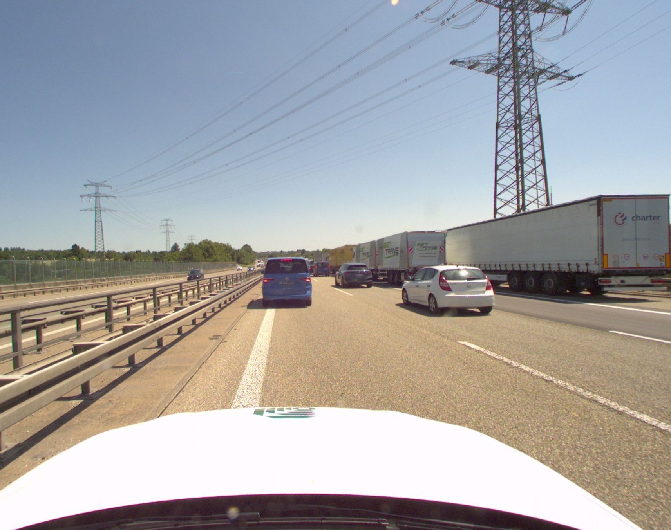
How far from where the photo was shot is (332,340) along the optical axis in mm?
7788

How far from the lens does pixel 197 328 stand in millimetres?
8692

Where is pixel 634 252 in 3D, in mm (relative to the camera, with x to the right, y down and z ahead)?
(10637, -453, 15623)

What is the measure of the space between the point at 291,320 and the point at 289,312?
1.75m

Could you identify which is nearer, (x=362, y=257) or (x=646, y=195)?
(x=646, y=195)

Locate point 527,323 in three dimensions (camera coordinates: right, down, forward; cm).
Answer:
(460, 143, 1021)

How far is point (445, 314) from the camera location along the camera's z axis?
39.8 ft

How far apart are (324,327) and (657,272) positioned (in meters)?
13.5

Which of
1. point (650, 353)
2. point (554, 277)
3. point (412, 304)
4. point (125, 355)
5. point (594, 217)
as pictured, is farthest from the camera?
point (554, 277)

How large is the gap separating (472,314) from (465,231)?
15637mm

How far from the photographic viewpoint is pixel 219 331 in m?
8.30

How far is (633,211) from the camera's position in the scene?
15662 millimetres

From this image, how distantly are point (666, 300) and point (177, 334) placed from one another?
1773 cm

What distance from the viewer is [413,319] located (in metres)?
11.0

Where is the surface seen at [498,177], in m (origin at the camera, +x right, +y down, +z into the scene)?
(27.50, -15.05, 71.28)

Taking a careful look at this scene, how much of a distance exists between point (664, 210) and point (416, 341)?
1348 centimetres

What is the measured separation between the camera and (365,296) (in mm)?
18974

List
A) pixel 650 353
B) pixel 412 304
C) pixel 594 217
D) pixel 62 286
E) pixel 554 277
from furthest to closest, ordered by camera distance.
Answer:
pixel 62 286, pixel 554 277, pixel 594 217, pixel 412 304, pixel 650 353

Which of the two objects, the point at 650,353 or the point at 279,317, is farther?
the point at 279,317

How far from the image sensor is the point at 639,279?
52.2 feet

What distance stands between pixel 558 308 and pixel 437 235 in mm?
12999

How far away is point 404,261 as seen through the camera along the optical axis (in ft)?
86.4

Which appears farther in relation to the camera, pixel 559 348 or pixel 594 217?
pixel 594 217
